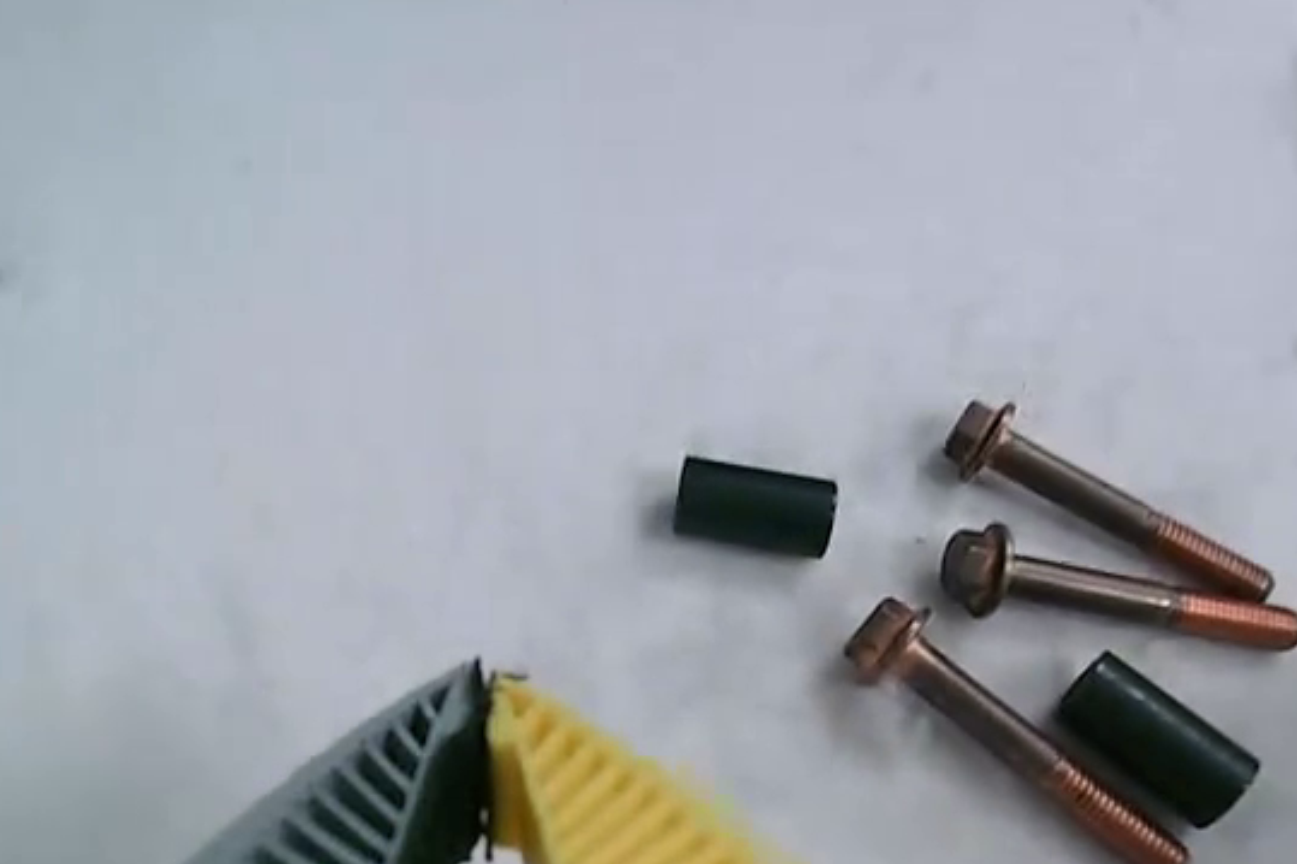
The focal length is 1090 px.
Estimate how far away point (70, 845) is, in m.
0.197
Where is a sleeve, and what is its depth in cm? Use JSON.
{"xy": [751, 504], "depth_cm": 21.7}
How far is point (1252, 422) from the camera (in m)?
0.243
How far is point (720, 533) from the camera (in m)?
0.219
